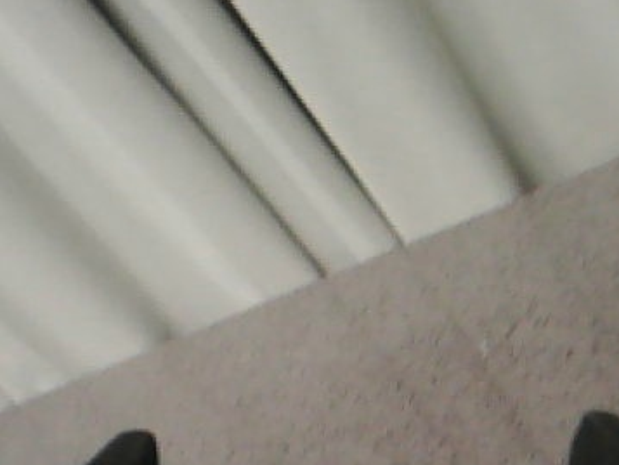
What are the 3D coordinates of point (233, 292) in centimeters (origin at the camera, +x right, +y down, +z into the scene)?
(-6.3, 5.0, 70.7)

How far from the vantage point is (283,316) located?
0.659m

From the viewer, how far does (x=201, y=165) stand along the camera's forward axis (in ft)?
2.106

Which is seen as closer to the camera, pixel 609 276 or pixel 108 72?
pixel 609 276

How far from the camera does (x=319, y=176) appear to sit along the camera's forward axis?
614 mm

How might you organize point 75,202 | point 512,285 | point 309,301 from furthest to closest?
point 75,202 > point 309,301 > point 512,285

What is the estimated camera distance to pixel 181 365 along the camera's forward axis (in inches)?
27.82

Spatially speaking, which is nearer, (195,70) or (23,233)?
(195,70)

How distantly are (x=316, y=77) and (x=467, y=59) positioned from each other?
0.323 ft

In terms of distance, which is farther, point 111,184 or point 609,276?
point 111,184

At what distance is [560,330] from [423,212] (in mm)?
179

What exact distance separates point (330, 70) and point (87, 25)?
17.6 cm

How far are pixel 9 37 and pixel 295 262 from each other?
0.259 metres

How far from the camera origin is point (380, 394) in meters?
0.505

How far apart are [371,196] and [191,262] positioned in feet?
0.585

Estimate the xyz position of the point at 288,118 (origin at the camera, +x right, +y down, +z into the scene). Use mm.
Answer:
(-14, -79, 594)

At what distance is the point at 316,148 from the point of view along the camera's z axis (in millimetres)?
605

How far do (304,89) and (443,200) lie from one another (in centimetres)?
12.4

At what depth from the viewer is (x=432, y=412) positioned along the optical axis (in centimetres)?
46.2

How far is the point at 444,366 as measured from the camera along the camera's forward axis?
0.487 m

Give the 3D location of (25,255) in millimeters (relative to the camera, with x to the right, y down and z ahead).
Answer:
(-239, 20, 736)

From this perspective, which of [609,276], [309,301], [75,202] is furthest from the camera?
[75,202]

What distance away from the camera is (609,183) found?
0.526m
